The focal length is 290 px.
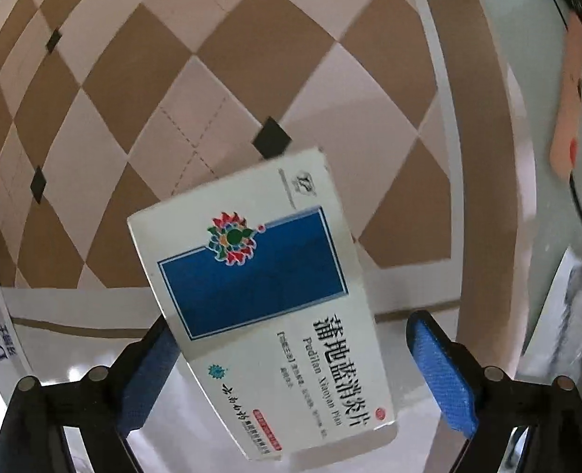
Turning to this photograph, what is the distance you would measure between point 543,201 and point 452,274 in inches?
3.04

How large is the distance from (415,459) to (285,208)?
182 millimetres

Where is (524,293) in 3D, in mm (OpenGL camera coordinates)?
(130, -33, -122)

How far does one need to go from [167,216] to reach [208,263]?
1.9 cm

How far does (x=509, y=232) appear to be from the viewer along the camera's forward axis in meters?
0.116

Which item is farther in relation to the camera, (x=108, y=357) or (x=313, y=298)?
(x=108, y=357)

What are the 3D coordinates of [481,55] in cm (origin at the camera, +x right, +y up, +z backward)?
(9.7, 9.2, -10.3)

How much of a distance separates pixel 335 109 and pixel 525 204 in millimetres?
111

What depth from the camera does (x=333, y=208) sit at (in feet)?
0.287

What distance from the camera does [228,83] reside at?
103 millimetres

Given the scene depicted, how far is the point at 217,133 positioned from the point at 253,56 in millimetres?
36

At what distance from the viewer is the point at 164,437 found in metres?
0.125

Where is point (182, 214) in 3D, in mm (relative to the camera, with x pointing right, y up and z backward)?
(-33, 7, -84)

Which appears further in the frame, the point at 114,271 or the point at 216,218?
the point at 114,271

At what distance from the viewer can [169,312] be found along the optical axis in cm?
8.9

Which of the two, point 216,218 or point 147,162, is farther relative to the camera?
point 147,162

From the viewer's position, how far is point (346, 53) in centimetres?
10.2

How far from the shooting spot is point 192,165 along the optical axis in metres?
0.107

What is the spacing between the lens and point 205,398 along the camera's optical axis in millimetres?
121

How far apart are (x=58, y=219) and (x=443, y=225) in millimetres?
178

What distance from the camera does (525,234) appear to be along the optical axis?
117 millimetres
